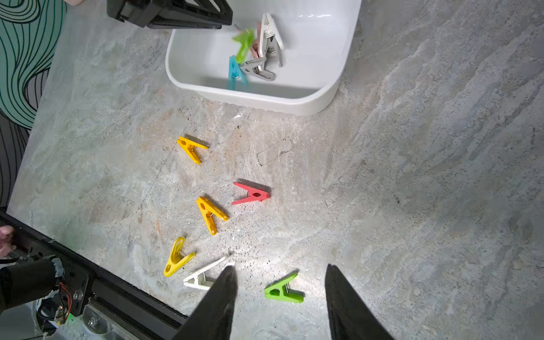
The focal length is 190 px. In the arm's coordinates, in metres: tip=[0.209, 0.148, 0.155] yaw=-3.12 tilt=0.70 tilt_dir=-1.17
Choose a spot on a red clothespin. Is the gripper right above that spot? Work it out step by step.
Red clothespin: pixel (255, 195)
Spot straight below the gripper: (313, 233)
Offset right in the image: about -0.075 m
Offset up in the image: about 0.045 m
Image right, in the arm's axes = (cos(yaw), sin(yaw)) = (cos(-3.12), sin(-3.12)) = (-1.000, -0.022)
Image up, in the arm's axes = (-sin(yaw), cos(yaw)) = (0.022, -1.000)
Move = offset right * image right + offset up * image up = -0.075 * (-1.000, -0.022) + 0.045 * (0.022, -1.000) = (0.076, -0.043) m
Target = tip + move = (0.209, 0.148) + (0.076, -0.043) = (0.285, 0.105) m
Length of the move = sqrt(0.076^2 + (-0.043)^2) = 0.087 m
Lined up (within 0.02 m)? 0.087 >= 0.02, so no
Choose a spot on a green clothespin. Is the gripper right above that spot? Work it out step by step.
Green clothespin: pixel (276, 291)
Spot straight below the gripper: (313, 233)
Offset right in the image: about -0.047 m
Offset up in the image: about -0.067 m
Image right, in the arm's axes = (cos(yaw), sin(yaw)) = (cos(-3.12), sin(-3.12)) = (-1.000, -0.022)
Image up, in the arm's axes = (-sin(yaw), cos(yaw)) = (0.022, -1.000)
Move = offset right * image right + offset up * image up = -0.047 * (-1.000, -0.022) + (-0.067) * (0.022, -1.000) = (0.046, 0.068) m
Target = tip + move = (0.209, 0.148) + (0.046, 0.068) = (0.255, 0.216) m
Length of the move = sqrt(0.046^2 + 0.068^2) = 0.082 m
Lined up (within 0.02 m)? 0.082 >= 0.02, so no
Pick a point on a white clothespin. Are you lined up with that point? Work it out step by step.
White clothespin: pixel (271, 43)
Spot straight below the gripper: (313, 233)
Offset right in the image: about -0.054 m
Offset up in the image: about 0.252 m
Image right, in the arm's axes = (cos(yaw), sin(yaw)) = (cos(-3.12), sin(-3.12)) = (-1.000, -0.022)
Image up, in the arm's axes = (-sin(yaw), cos(yaw)) = (0.022, -1.000)
Move = offset right * image right + offset up * image up = -0.054 * (-1.000, -0.022) + 0.252 * (0.022, -1.000) = (0.060, -0.251) m
Target = tip + move = (0.209, 0.148) + (0.060, -0.251) = (0.269, -0.103) m
Length of the move = sqrt(0.060^2 + (-0.251)^2) = 0.258 m
Lined up (within 0.02 m)? 0.258 >= 0.02, so no
